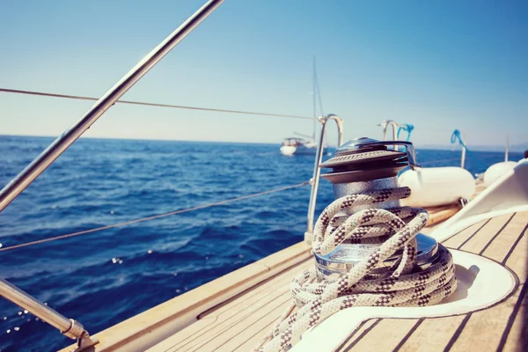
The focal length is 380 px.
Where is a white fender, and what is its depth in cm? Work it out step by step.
Pixel: (436, 186)
Endpoints: (400, 186), (474, 183)
Apparent size = √((474 - 400)² + (186 - 183)²) = 74 px
Real size ≈ 41.4 cm
Depth = focal length × real size / apparent size = 380 × 41.4 / 74 = 212.6 cm
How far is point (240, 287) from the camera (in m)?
1.414
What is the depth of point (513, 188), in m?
1.440
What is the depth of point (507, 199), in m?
1.429
